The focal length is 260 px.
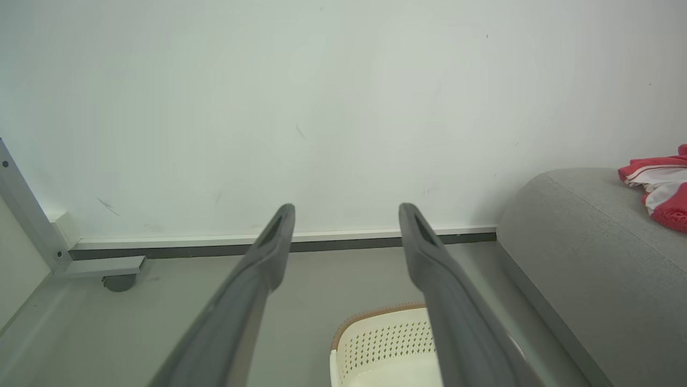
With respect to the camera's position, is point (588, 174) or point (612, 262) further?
point (588, 174)

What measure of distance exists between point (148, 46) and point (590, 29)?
902mm

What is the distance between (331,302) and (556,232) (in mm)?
511

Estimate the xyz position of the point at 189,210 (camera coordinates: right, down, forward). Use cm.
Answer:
(-36.5, 1.1, 61.7)

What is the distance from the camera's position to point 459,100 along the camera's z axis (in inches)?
23.13

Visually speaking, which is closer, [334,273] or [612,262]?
[612,262]

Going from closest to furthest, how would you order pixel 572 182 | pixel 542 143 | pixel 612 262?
pixel 612 262, pixel 572 182, pixel 542 143

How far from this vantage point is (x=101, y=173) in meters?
0.53

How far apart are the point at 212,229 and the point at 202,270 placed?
0.360 ft

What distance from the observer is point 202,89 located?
49.2 cm

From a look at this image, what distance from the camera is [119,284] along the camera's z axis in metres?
0.57

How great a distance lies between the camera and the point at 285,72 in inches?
19.75

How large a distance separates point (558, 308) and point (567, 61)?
551 mm

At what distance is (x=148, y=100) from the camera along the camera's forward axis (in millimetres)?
483

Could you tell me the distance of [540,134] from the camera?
26.32 inches

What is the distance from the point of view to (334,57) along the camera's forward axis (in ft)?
1.65

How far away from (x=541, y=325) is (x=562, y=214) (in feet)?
0.89

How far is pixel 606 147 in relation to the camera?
0.72m

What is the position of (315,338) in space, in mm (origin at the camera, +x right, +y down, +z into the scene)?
(-60, 280, 551)

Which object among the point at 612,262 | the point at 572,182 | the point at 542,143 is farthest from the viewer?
the point at 542,143

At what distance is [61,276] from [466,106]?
3.125ft

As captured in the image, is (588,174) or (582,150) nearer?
(588,174)

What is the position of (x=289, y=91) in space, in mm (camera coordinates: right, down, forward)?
(-108, -228, 521)
